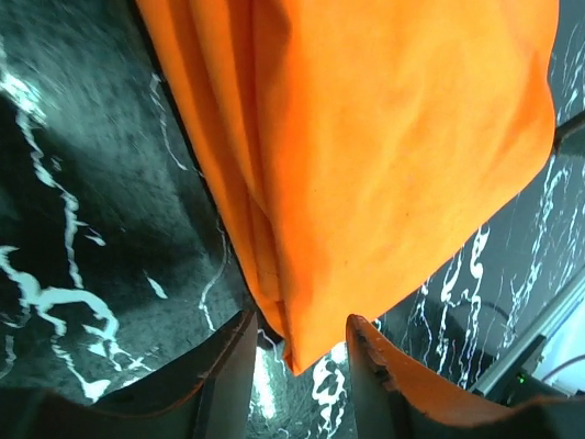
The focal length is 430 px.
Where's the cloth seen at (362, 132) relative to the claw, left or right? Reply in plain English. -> Horizontally, the cloth is offset from the gripper to the right.
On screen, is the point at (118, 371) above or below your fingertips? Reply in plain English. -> The point at (118, 371) appears below the fingertips in the photo.
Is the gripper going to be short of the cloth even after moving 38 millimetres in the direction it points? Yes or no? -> yes
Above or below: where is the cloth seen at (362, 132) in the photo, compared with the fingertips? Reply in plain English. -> In the photo, the cloth seen at (362, 132) is above the fingertips.
